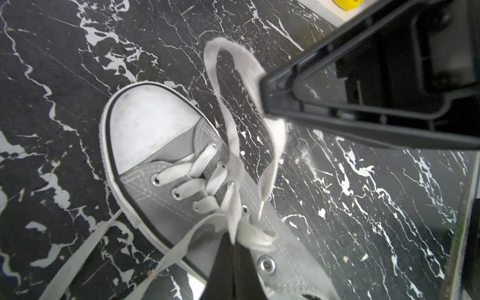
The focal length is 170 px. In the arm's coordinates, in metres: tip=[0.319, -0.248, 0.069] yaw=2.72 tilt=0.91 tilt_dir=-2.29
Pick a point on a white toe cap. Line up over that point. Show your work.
White toe cap: pixel (152, 116)
Spot straight below the gripper: (210, 232)
Error right in the image ~ -0.056 m
Error up in the image ~ 0.074 m
Image right, in the arm's axes = (cos(yaw), sin(yaw)) = (cos(2.72), sin(2.72)) = (-0.912, 0.409)
Image up, in the arm's axes = (-sin(yaw), cos(yaw)) = (-0.409, -0.912)
Move = error right * image right + error up * image up = -0.056 * (-0.912, 0.409) + 0.074 * (-0.409, -0.912) = (0.021, -0.090) m
Goal = tip + move = (0.319, -0.248) + (0.021, -0.090) = (0.340, -0.338) m
Distance to move = sqrt(0.021**2 + (-0.090)**2) = 0.092 m
Lined up to begin with (within 0.02 m)? 0.092 >= 0.02, so no
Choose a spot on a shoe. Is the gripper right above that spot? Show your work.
Shoe: pixel (180, 183)
Spot straight below the gripper: (210, 232)
Error right in the image ~ -0.032 m
Error up in the image ~ 0.032 m
Image right, in the arm's axes = (cos(yaw), sin(yaw)) = (cos(2.72), sin(2.72)) = (-0.912, 0.409)
Image up, in the arm's axes = (-sin(yaw), cos(yaw)) = (-0.409, -0.912)
Move = error right * image right + error up * image up = -0.032 * (-0.912, 0.409) + 0.032 * (-0.409, -0.912) = (0.016, -0.042) m
Goal = tip + move = (0.319, -0.248) + (0.016, -0.042) = (0.335, -0.290) m
Distance to move = sqrt(0.016**2 + (-0.042)**2) = 0.045 m
Lined up (within 0.02 m)? 0.045 >= 0.02, so no
